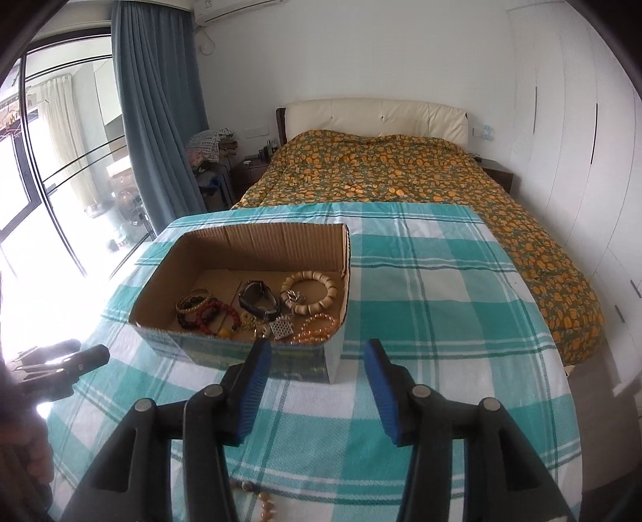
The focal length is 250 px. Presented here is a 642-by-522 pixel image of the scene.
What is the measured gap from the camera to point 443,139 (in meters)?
1.677

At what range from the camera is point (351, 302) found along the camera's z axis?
0.360 meters

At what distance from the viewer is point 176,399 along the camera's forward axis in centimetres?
25.9

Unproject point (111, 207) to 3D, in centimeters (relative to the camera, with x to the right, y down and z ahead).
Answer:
(-224.9, -77.3, 193.0)

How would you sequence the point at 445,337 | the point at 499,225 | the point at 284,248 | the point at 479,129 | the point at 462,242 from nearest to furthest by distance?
the point at 445,337 → the point at 284,248 → the point at 462,242 → the point at 499,225 → the point at 479,129

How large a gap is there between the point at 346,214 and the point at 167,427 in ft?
1.793

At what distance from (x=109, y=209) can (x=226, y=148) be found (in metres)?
1.529

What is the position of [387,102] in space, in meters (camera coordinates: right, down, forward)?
(0.590, -1.464, 1.618)

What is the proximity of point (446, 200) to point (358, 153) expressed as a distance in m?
0.830

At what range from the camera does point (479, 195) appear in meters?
1.181

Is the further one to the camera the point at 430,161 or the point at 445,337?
the point at 430,161

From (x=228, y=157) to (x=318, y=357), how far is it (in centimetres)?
239.5

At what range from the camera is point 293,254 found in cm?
39.5

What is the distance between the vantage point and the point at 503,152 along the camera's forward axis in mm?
1734

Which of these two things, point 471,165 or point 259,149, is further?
point 259,149

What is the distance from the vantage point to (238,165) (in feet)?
7.080

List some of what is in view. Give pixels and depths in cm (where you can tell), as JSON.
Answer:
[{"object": "gold bead strand", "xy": [317, 325]}, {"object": "tan bead string", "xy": [265, 506]}, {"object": "black watch", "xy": [257, 299], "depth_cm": 36.1}, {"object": "table", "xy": [441, 305], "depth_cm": 32.9}, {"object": "curtain", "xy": [153, 121], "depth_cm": 116.2}, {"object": "open cardboard box", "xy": [161, 281], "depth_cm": 34.2}]

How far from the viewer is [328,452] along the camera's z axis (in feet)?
0.681
